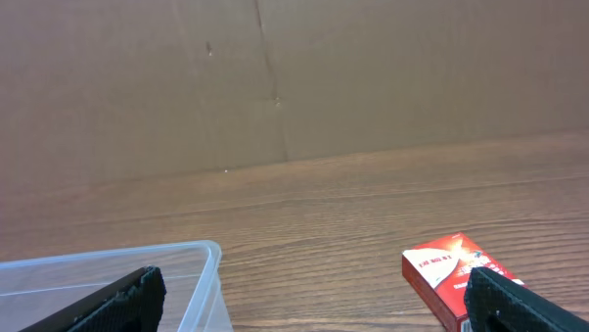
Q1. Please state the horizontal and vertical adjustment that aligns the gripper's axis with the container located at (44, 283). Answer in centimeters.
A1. It's 24.5 cm to the left and 14.5 cm down.

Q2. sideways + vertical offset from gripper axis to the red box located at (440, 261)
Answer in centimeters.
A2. The sideways and vertical offset from the gripper's axis to the red box located at (440, 261) is 12.5 cm to the right and 13.8 cm down.

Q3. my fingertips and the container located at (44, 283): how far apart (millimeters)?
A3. I'd put it at 320 mm.

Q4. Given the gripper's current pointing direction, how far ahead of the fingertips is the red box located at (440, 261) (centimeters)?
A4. Approximately 16.9 cm.

